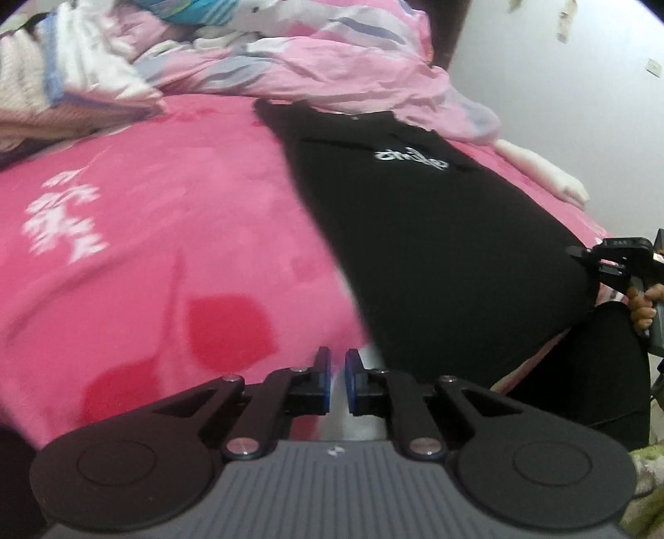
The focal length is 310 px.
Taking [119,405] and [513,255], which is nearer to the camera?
[119,405]

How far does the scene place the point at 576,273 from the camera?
1.033 ft

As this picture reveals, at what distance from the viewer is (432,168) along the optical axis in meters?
0.44

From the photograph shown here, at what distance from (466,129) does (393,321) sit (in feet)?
2.62

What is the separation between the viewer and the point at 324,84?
604 millimetres

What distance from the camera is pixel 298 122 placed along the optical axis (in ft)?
1.42

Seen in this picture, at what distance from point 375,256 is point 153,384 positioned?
171mm

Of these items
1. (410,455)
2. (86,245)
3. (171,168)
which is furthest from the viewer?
(171,168)

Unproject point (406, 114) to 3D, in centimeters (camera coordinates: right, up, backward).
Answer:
(17.6, 40.6, -65.3)

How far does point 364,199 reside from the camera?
0.963ft

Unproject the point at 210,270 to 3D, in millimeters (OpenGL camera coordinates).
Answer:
(-75, 8, -178)

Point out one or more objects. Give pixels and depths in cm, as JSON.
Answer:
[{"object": "bright pink fleece blanket", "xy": [145, 249], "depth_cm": 17.1}, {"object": "black T-shirt", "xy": [435, 249], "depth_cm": 25.9}, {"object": "rumpled pink floral duvet", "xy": [311, 62], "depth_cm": 62.7}]

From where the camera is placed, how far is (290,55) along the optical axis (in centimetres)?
61.4

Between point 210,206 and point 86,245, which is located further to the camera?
point 210,206

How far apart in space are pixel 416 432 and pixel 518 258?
0.976 feet

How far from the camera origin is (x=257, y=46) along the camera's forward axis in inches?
24.23

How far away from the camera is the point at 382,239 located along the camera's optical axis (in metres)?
0.25

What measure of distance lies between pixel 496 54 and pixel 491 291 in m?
2.22
